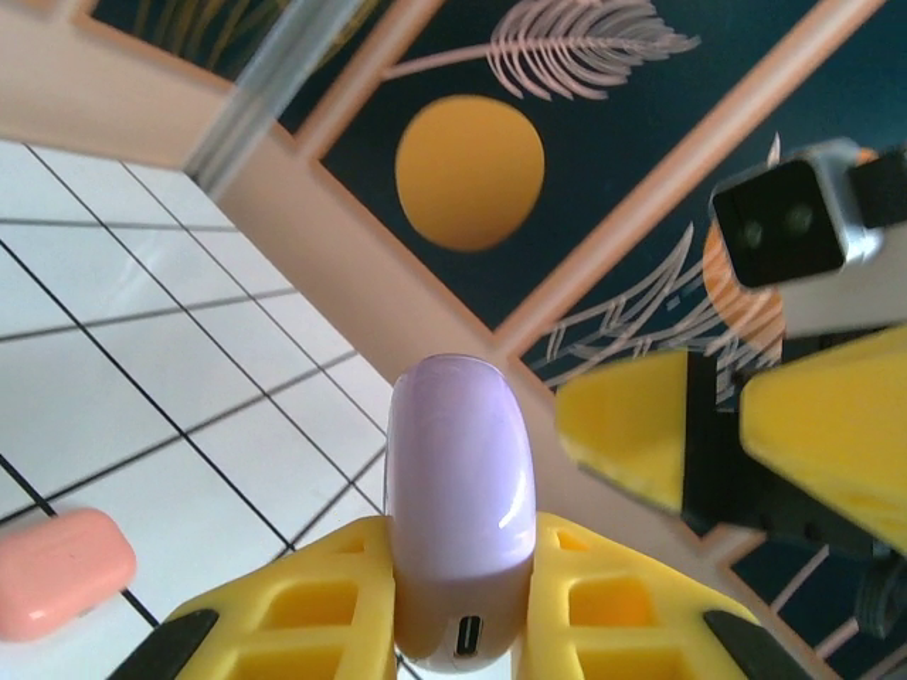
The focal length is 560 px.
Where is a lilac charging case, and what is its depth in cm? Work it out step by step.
Location: (461, 485)
Opposite edges: (389, 514), (534, 514)
Apparent size = 534 - 389 = 145 px
Real size ≈ 1.9 cm
Depth = focal length × real size / apparent size = 560 × 1.9 / 145 = 7.3 cm
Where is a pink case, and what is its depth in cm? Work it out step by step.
Location: (67, 563)
Opposite edges: (41, 524), (75, 616)
Apparent size = √((75 - 41)² + (616 - 524)²) = 98 px
Real size ≈ 4.2 cm
Depth = focal length × real size / apparent size = 560 × 4.2 / 98 = 24.0 cm
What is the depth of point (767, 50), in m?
0.57
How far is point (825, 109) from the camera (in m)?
0.56
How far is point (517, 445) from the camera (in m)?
0.08
